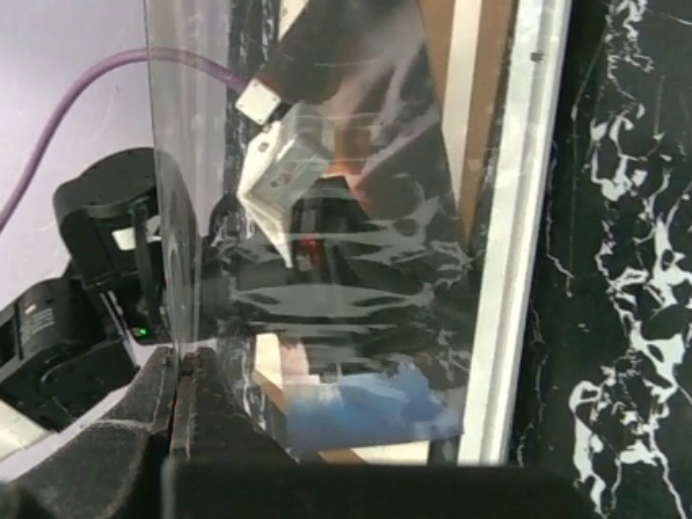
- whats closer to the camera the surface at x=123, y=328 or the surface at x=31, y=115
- The surface at x=123, y=328 and the surface at x=31, y=115 differ in depth, and the closer of them is the surface at x=123, y=328.
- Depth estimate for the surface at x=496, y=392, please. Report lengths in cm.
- The distance between the lens and the surface at x=496, y=392 is 41.5 cm.
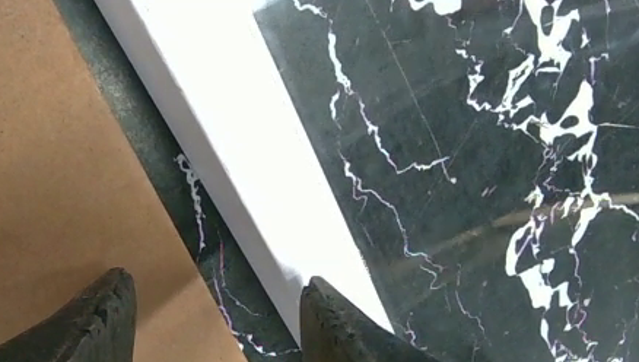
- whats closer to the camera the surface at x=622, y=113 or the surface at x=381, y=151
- The surface at x=622, y=113 and the surface at x=381, y=151 differ in depth, and the closer of them is the surface at x=381, y=151.
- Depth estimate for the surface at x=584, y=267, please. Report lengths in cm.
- The distance between the lens and the surface at x=584, y=267 is 28.1 cm.
